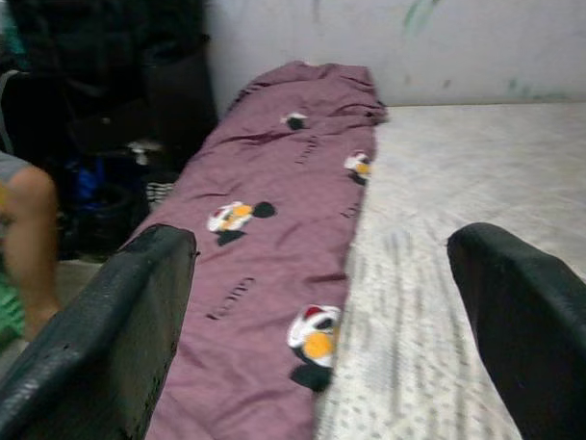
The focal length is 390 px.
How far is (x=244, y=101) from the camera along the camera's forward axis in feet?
3.972

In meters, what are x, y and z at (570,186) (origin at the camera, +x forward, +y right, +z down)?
(0.782, 0.557, -0.068)

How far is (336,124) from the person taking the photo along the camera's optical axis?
1.061m

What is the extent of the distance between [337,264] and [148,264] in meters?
0.569

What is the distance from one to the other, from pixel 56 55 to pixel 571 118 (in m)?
1.375

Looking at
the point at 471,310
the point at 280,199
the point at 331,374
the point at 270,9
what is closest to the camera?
the point at 471,310

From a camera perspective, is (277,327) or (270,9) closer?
(277,327)

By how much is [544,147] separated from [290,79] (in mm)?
734

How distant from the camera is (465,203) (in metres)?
0.768

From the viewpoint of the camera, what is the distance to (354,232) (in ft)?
2.381

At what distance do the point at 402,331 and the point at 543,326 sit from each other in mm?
499

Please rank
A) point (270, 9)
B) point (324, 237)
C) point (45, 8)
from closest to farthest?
point (324, 237) < point (45, 8) < point (270, 9)

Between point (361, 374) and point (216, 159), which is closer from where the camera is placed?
point (361, 374)

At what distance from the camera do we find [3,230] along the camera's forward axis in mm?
938

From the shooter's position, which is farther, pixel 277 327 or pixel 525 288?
pixel 277 327

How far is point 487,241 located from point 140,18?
1.062 metres

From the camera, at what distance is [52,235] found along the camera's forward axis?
993 mm

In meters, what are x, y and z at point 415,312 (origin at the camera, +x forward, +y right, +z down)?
(0.560, 0.175, 0.132)

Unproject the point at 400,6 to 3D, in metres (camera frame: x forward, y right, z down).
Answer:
(1.134, 0.316, -0.625)

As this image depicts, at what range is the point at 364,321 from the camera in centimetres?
55.7

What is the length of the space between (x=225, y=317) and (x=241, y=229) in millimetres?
220

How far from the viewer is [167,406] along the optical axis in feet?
1.472

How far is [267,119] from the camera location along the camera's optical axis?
1.099m
